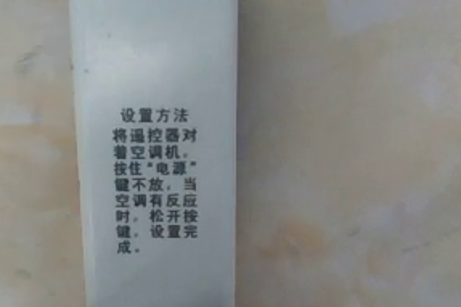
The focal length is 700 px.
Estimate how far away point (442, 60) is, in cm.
15.6
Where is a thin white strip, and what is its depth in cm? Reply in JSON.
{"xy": [153, 12], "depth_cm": 11.8}
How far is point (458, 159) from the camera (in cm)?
16.3
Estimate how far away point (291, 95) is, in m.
0.154
